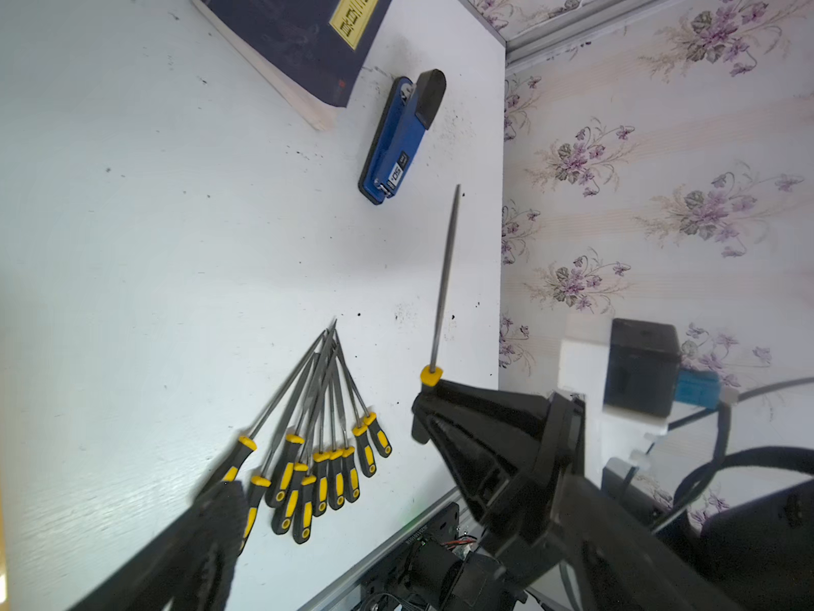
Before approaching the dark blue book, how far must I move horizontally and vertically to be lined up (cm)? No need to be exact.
Left by 9 centimeters / up by 14 centimeters.
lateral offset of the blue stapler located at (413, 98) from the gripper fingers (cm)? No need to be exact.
Right by 1 centimeter.
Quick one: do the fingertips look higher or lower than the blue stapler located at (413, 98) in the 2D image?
The fingertips are lower in the 2D image.
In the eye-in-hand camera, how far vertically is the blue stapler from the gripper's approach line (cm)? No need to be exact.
Up by 10 centimeters.
